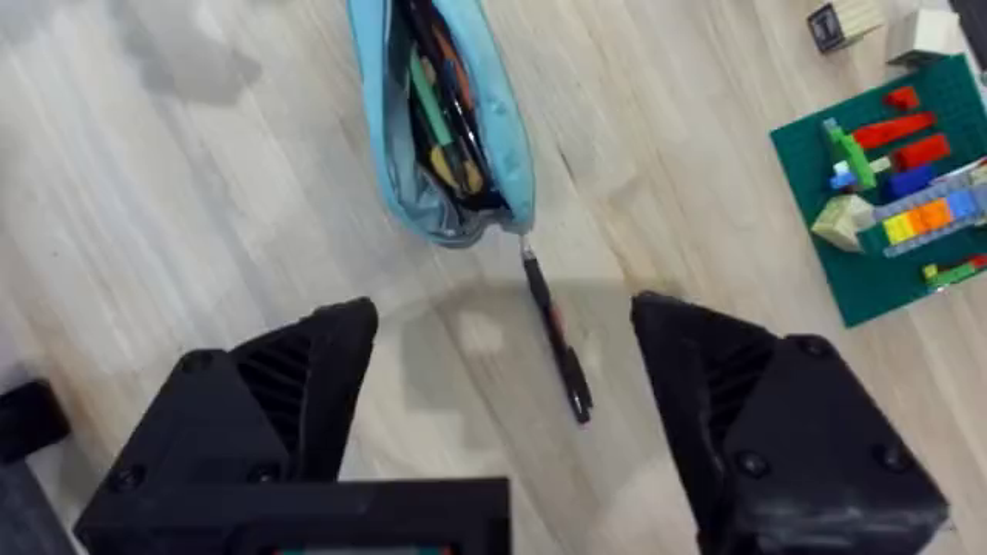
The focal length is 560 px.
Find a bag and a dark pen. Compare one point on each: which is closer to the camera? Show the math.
Bag: pixel (440, 125), depth ~ 37.3 cm
Dark pen: pixel (555, 343), depth ~ 41.4 cm
Compare the depths: 37.3 < 41.4
Answer: bag
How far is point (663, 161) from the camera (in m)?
0.417
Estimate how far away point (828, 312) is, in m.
0.424
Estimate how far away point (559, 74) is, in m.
0.413
